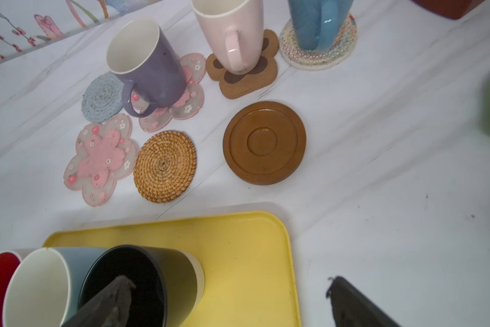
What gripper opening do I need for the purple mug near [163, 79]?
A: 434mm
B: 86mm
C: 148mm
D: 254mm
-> B: 86mm
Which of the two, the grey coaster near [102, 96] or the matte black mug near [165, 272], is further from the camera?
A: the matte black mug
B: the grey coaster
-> B: the grey coaster
